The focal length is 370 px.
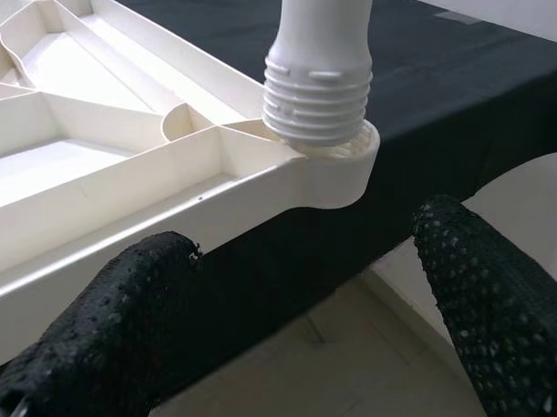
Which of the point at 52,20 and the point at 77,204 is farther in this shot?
the point at 52,20

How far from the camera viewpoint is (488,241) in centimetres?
7.4

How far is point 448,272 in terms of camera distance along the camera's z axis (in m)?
0.081

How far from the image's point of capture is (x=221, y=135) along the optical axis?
0.643 feet

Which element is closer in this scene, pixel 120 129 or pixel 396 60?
pixel 120 129

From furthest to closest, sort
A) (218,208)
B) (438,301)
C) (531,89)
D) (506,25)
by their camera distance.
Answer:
(506,25) > (531,89) > (218,208) > (438,301)

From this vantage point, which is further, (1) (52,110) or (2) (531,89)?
(2) (531,89)

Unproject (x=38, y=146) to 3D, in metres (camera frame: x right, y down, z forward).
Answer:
(-0.162, -0.042, 0.249)

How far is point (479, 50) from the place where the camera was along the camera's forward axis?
16.78 inches

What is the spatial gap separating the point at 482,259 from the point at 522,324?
0.014m

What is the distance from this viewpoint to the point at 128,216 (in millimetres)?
186

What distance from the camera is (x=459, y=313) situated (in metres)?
0.078

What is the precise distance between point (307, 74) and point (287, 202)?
63 millimetres

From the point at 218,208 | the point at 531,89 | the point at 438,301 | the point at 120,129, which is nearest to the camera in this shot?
the point at 438,301

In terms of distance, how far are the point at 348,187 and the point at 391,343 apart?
30.97 inches

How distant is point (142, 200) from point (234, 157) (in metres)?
0.053

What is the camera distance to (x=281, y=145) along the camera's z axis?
0.597ft

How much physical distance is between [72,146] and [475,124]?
314 millimetres

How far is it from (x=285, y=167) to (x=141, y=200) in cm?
7.5

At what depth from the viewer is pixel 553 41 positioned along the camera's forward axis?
0.461m

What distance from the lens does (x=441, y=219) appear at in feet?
0.283

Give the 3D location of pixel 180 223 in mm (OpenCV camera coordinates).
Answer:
(-40, 6, 149)

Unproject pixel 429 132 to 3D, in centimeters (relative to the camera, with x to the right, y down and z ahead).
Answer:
(11.4, -5.7, 27.9)
